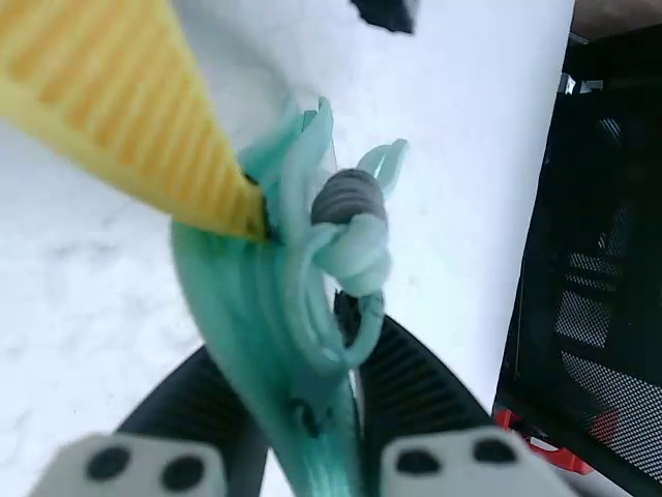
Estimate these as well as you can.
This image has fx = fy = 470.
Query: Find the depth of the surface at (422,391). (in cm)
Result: The camera is 9.8 centimeters from the surface at (422,391).
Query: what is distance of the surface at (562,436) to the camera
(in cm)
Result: Roughly 55.1 centimeters.
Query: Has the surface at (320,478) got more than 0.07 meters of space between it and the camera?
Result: Yes.
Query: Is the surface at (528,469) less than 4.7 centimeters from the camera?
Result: No.
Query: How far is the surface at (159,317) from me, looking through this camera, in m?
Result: Approximately 0.237 meters.
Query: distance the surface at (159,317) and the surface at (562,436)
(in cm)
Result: 50.7 centimeters
